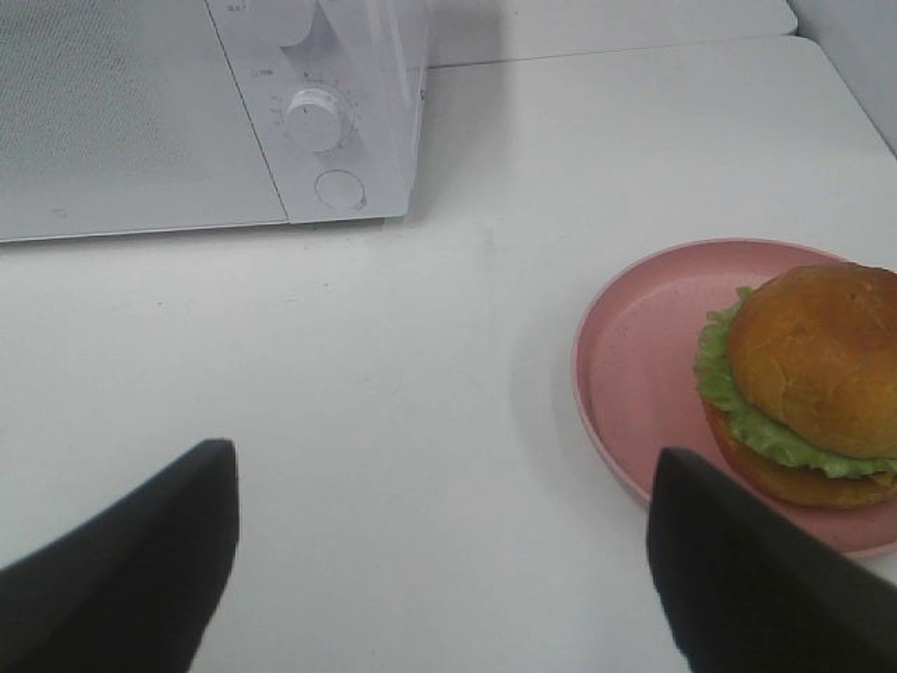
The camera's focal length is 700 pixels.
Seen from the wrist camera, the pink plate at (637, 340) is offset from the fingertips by 121 millimeters to the right.
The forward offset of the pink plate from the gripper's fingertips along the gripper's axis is 291 millimeters.
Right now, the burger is 240 millimeters from the gripper tips.
